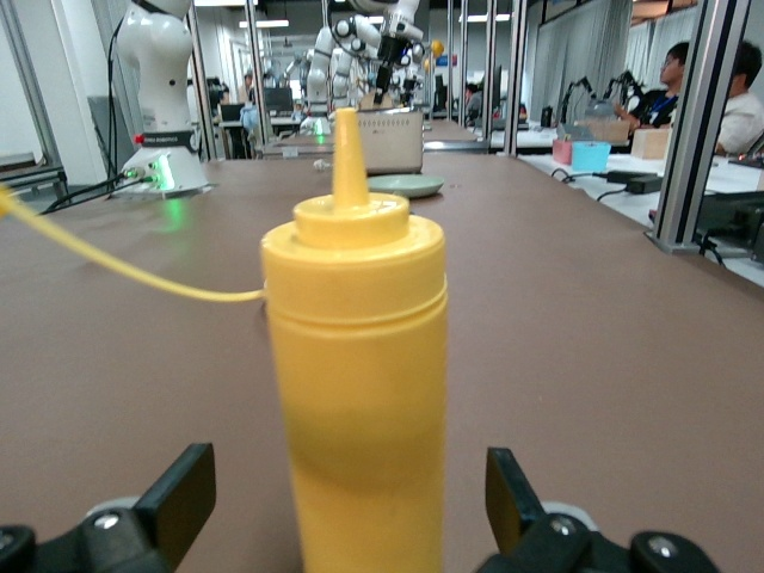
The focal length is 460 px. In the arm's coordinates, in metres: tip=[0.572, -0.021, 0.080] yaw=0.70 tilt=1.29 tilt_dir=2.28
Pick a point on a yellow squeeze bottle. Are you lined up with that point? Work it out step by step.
Yellow squeeze bottle: at (353, 269)
Going straight down, the gripper lands at: (354, 456)
Error right in the image ~ 0.005 m
Error up in the image ~ -0.010 m (measured in the arm's xy plane; from this camera angle, the point appears above the landing spot)
Image right, in the arm's axes = (cos(yaw), sin(yaw)) = (cos(0.70), sin(0.70)) = (0.765, 0.644)
Image up, in the arm's axes = (-sin(yaw), cos(yaw)) = (-0.644, 0.765)
Move = error right * image right + error up * image up = 0.005 * (0.765, 0.644) + (-0.010) * (-0.644, 0.765) = (0.010, -0.004) m
New position = tip + move = (0.572, -0.021) + (0.010, -0.004) = (0.582, -0.025) m
Length of the move = sqrt(0.010**2 + (-0.004)**2) = 0.011 m
Lined up (within 0.02 m)? 0.011 < 0.02, so yes
